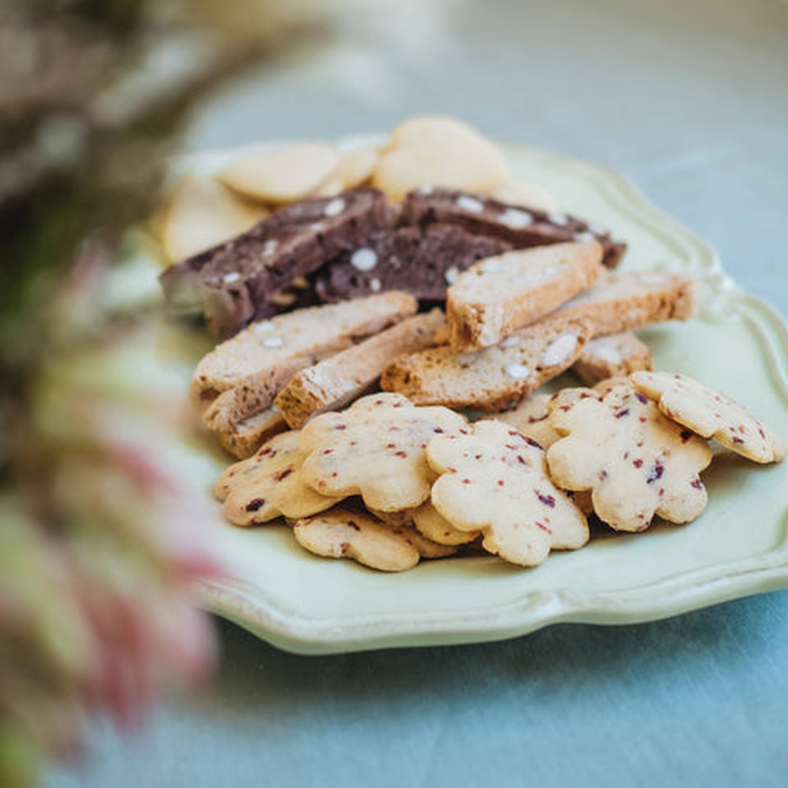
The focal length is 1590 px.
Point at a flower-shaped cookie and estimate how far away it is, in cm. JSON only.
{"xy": [629, 458], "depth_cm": 46.3}
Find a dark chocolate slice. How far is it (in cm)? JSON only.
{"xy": [271, 258], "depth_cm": 57.0}
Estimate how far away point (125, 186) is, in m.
0.280
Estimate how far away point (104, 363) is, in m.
0.285
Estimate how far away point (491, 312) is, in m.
0.515
